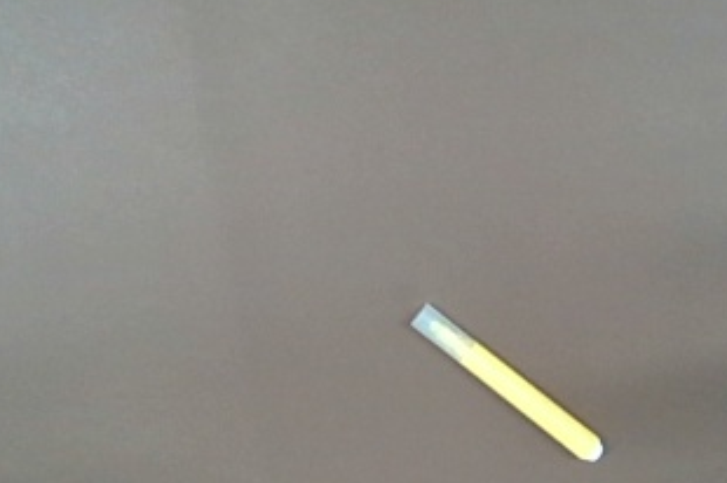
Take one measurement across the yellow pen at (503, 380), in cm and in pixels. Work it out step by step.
Actual size ~ 13.3 cm
Edges: (417, 312), (600, 456)
Size in the image = sqrt((600 - 417)**2 + (456 - 312)**2) = 233 px
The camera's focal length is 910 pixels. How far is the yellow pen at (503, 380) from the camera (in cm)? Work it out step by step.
Distance from the camera = focal length * actual size / size in the image = 910 * 13.3 / 233 = 51.9 cm
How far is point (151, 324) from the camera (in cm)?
52.2
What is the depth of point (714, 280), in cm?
50.3
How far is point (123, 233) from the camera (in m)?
0.51
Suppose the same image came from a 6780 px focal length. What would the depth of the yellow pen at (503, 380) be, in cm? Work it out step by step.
Distance from the camera = focal length * actual size / size in the image = 6780 * 13.3 / 233 = 387.0 cm
